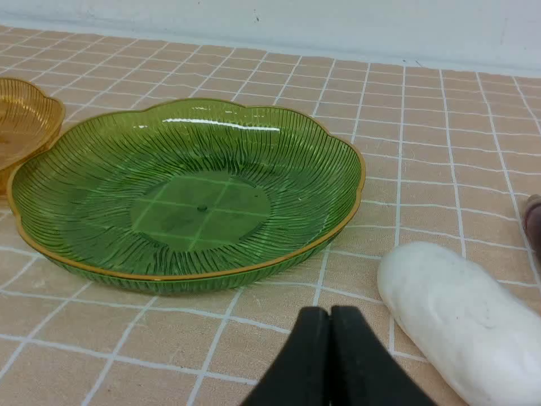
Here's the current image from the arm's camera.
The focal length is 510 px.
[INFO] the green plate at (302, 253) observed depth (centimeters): 31.5
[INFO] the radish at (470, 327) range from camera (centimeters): 24.4
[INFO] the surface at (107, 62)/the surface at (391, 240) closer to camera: surface at (391, 240)
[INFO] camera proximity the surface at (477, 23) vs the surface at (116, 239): surface at (116, 239)
